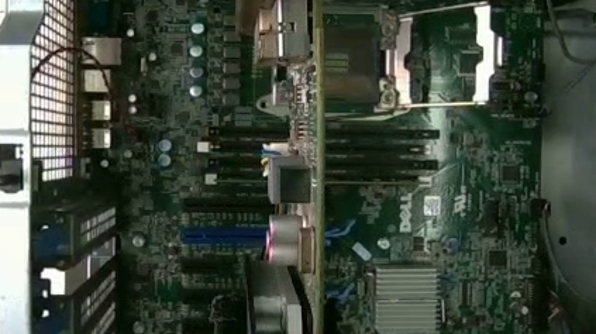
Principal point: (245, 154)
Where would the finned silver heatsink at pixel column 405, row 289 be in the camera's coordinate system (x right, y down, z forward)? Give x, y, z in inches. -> (4.2, 3.5, 14.6)
